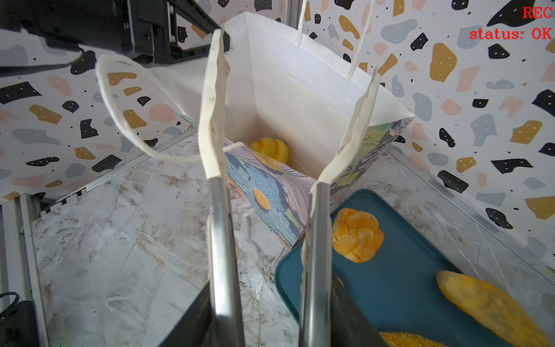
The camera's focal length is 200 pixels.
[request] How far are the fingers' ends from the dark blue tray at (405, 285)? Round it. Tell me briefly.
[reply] Looks like 36 cm.
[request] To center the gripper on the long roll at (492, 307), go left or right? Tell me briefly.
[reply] Right for the long roll at (492, 307).
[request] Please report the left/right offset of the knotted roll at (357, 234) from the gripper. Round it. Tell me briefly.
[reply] That's 15 cm right.
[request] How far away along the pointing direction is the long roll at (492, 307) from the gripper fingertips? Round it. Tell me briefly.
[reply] It's 11 cm.
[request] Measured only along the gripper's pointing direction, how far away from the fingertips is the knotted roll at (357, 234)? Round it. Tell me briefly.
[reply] 19 cm or so.
